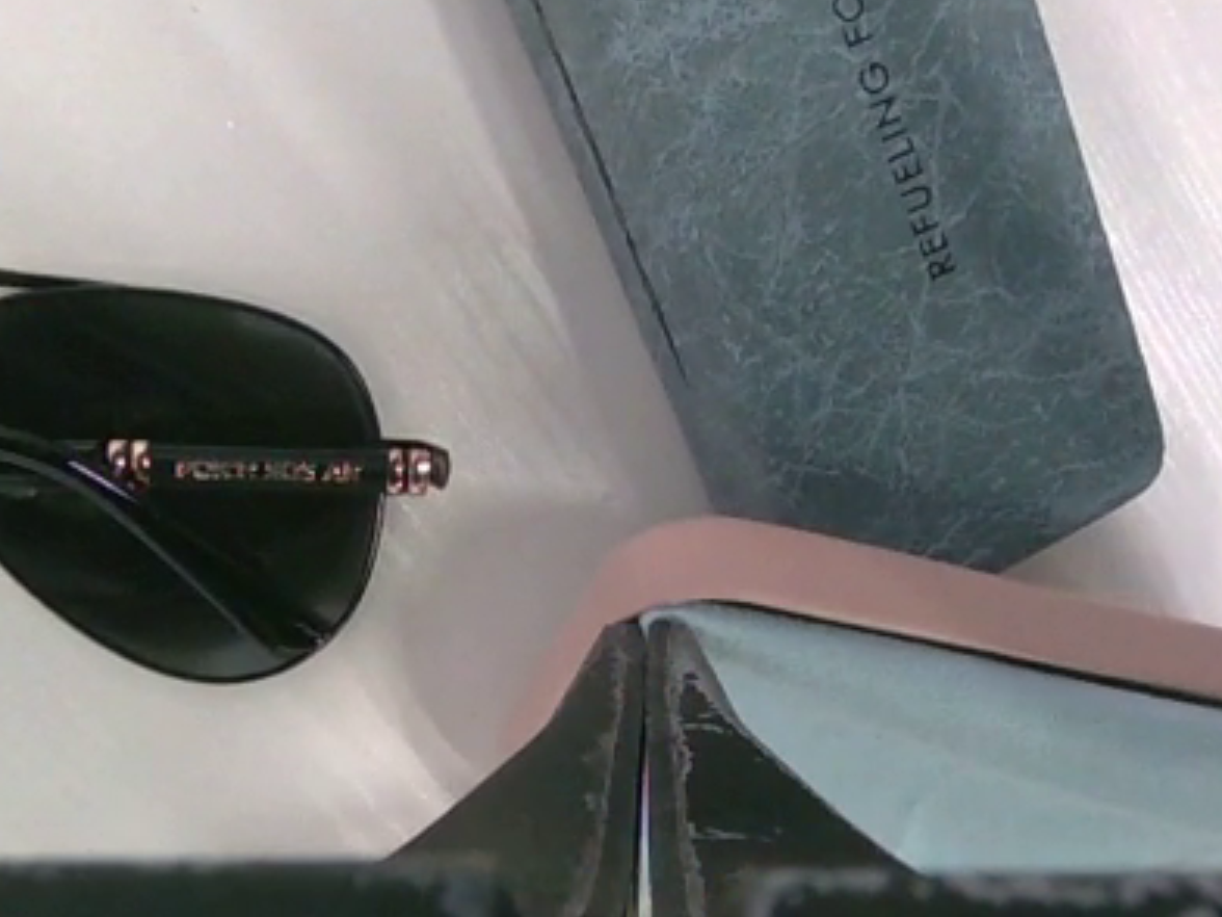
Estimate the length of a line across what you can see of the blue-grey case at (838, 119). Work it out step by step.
Real size ≈ 7.2 cm
Endpoints: (590, 196), (1049, 55)
Apparent size = sqrt((1049 - 590)^2 + (196 - 55)^2) = 480 px
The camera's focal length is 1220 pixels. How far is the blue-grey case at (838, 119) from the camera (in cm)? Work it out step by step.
Distance from the camera = focal length * real size / apparent size = 1220 * 7.2 / 480 = 18.3 cm
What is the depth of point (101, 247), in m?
0.173
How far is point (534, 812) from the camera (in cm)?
8.8
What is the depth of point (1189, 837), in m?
0.179
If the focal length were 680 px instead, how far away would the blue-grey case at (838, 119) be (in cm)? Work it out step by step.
Distance from the camera = focal length * real size / apparent size = 680 * 7.2 / 480 = 10.2 cm
